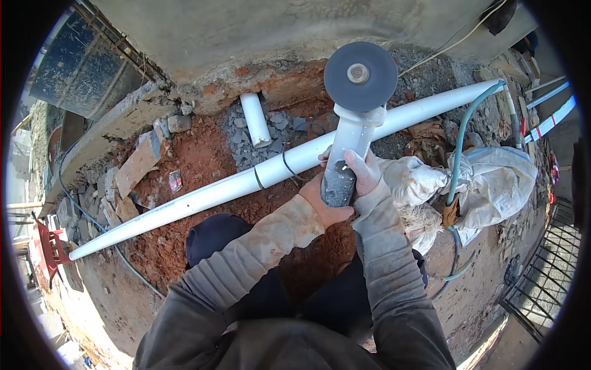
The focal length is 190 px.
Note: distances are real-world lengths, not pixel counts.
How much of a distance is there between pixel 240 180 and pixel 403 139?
67.0 cm

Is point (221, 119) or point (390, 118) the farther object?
point (221, 119)

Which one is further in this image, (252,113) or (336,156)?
(252,113)

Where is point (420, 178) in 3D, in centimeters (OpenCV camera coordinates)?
(31.6, -1.9, 41.5)

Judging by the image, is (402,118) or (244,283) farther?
(402,118)

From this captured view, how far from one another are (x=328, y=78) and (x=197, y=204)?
0.656 metres

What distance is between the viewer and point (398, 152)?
689 mm

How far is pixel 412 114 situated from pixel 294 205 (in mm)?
627

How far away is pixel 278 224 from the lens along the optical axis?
28.1cm

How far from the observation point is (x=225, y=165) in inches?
33.62

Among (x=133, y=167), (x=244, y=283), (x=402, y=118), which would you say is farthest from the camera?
(x=133, y=167)

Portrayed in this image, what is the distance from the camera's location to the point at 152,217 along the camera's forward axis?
0.672 metres

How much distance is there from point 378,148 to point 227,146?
0.717 m

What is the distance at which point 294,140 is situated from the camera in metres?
0.962

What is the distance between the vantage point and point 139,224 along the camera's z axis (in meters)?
0.677

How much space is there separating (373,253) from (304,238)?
0.125 meters

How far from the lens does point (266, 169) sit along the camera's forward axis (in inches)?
24.30

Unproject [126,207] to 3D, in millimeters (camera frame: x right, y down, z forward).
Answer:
(-930, 116, 709)

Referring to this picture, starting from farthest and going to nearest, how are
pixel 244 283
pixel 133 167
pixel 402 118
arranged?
pixel 133 167
pixel 402 118
pixel 244 283

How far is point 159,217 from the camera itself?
0.670m

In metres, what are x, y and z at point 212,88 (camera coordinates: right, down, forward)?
(-0.360, -0.412, 0.665)

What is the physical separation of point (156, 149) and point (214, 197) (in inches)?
16.91

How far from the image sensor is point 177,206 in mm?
669
